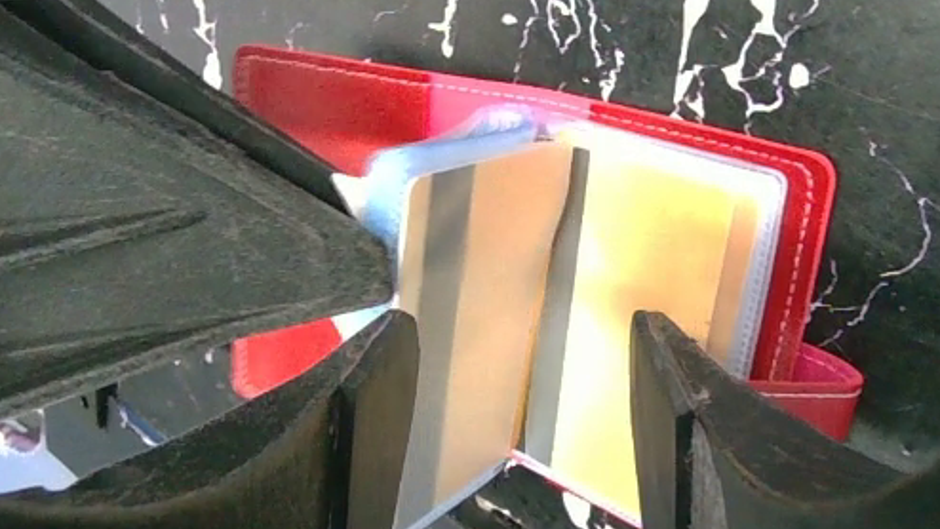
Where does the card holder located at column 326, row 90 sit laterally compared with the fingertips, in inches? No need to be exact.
left by 2 in
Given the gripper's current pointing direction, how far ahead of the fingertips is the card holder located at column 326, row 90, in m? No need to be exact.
around 0.08 m
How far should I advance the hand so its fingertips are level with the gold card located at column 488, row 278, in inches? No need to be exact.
around 1 in
